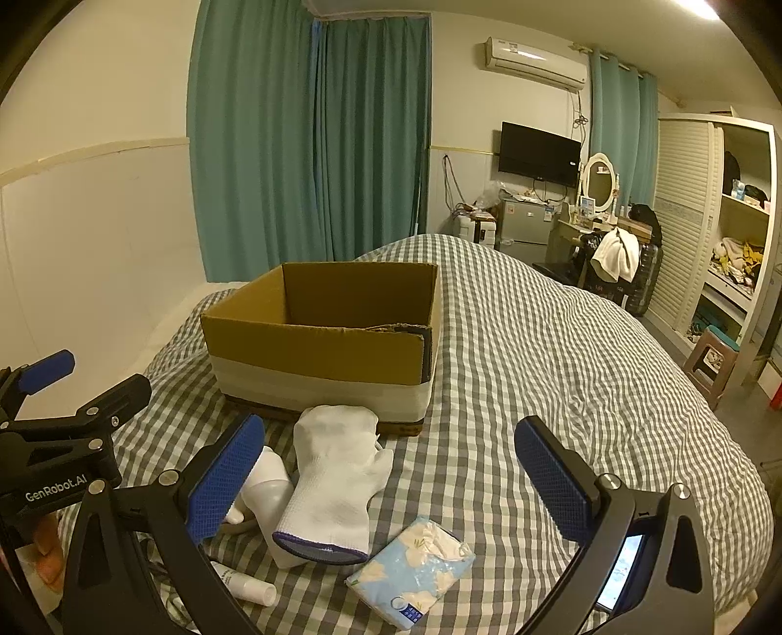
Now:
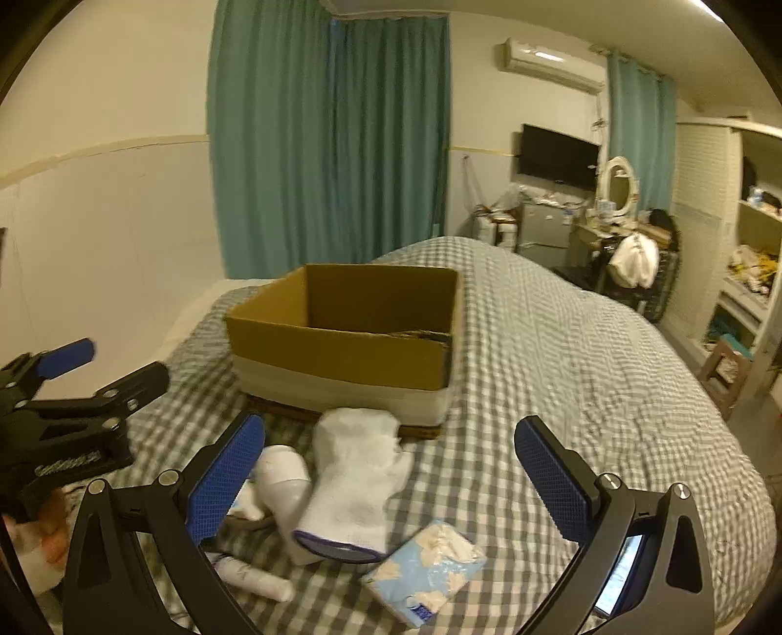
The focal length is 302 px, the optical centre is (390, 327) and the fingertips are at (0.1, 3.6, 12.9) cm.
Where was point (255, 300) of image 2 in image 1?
[231, 299]
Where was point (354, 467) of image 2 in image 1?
[333, 466]
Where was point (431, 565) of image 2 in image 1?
[418, 565]
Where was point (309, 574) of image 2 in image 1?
[294, 577]
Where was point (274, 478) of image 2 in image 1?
[254, 480]
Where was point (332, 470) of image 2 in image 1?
[310, 469]
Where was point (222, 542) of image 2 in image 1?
[207, 548]
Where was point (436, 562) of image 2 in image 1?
[423, 562]
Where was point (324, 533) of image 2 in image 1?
[305, 534]
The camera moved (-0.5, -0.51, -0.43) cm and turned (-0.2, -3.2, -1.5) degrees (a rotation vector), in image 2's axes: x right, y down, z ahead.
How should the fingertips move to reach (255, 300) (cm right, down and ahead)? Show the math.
Same point in image 1: (231, 299)
Lens distortion: too large to triangulate
Depth by eye ≈ 30.0 cm
Right of the camera ≈ -14.5 cm
Down from the camera ≈ -2.9 cm
From the fingertips = (right, down, depth) − fingertips = (-14.5, -2.9, 30.0) − (0.1, 3.6, 12.9) = (-14.6, -6.5, 17.1) cm
Between the fingers? no
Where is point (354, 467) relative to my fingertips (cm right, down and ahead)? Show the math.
Same point in image 1: (333, 466)
Lens distortion: small
Without the rotation = (333, 466) rotated by (0.2, 3.2, 1.5) degrees = (347, 462)
Disparity in x = 347 − 354 = -7 px, too small to triangulate
Depth by eye ≈ 19.3 cm
Right of the camera ≈ -2.5 cm
Down from the camera ≈ 9.8 cm
From the fingertips = (right, down, depth) − fingertips = (-2.5, 9.8, 19.3) − (0.1, 3.6, 12.9) = (-2.6, 6.2, 6.4) cm
Between the fingers? no
